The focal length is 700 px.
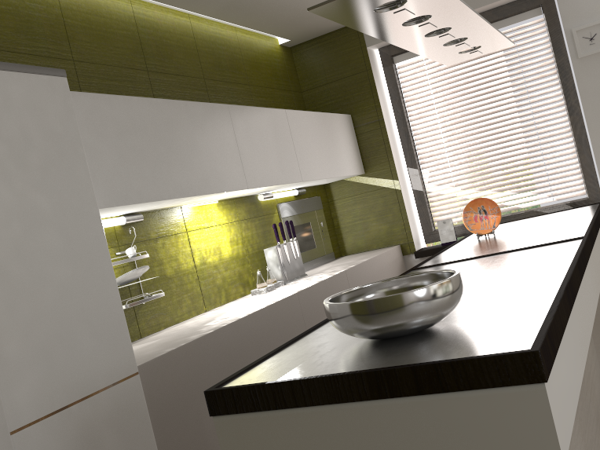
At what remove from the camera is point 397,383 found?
123cm

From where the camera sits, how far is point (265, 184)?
361 centimetres

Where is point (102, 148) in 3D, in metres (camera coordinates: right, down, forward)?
(-0.73, -0.28, 2.54)

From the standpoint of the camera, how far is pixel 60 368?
6.49ft

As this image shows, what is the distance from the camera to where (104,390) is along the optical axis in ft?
6.94

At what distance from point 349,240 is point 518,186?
1224mm

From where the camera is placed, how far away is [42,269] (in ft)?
6.56

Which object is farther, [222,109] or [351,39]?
[351,39]

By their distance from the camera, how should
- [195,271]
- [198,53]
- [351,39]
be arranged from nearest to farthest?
[195,271] → [198,53] → [351,39]

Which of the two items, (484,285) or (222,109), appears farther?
(222,109)

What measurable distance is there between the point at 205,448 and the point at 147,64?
6.33 feet

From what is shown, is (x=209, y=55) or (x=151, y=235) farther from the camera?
(x=209, y=55)

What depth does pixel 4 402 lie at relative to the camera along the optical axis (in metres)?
1.79

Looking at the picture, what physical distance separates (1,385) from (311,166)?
8.64ft

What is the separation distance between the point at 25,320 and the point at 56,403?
0.25m

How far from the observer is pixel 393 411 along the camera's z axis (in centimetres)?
125

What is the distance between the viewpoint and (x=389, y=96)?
201 inches

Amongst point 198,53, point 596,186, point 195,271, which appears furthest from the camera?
point 596,186

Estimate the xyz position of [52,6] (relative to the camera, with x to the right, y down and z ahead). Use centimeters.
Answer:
(-106, -93, 295)

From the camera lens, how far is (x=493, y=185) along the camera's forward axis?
4813 mm

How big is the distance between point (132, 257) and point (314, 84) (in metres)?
2.53

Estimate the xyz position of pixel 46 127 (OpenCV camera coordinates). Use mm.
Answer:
(-782, -301, 2132)

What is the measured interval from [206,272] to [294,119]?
3.64 ft
